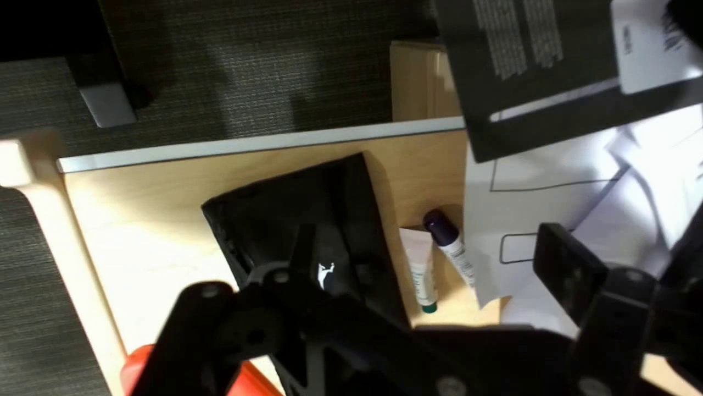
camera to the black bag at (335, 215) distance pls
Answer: 25.4 centimetres
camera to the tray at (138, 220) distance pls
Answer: 25.2 centimetres
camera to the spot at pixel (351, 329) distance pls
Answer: 8.8 centimetres
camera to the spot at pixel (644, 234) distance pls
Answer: 17.8 centimetres
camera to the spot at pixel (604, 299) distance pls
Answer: 9.8 centimetres
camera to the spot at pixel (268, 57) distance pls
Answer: 88.0 centimetres
